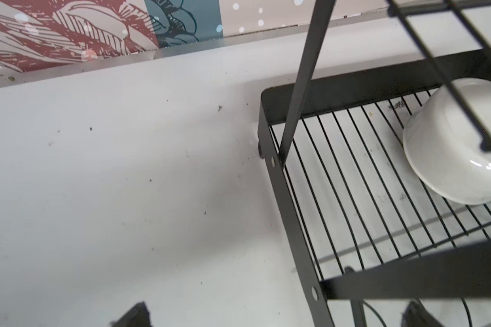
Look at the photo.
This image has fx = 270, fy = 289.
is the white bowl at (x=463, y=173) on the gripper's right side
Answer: Yep.
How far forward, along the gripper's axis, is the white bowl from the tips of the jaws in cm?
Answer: 13.3
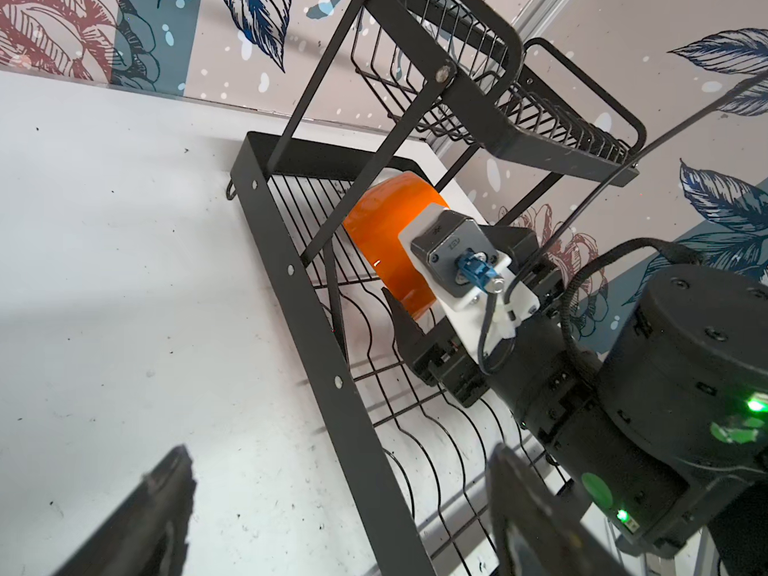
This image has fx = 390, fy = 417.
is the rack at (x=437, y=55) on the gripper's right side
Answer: Yep.
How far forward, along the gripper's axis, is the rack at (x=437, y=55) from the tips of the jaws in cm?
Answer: 18.3
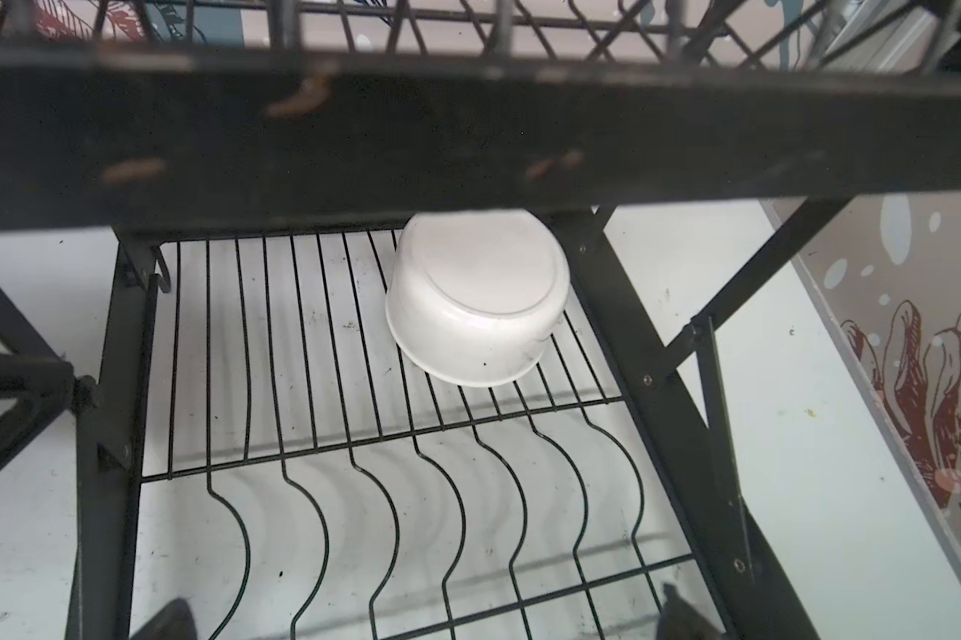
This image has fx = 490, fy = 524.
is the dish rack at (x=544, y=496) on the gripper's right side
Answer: Yep.
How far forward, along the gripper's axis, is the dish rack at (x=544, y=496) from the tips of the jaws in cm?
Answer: 15.0
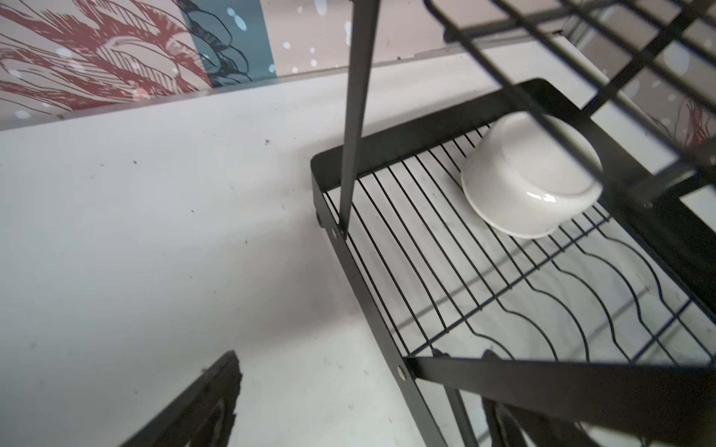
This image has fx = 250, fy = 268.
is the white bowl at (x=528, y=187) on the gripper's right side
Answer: Yep.
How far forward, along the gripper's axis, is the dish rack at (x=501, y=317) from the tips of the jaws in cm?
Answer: 10.0
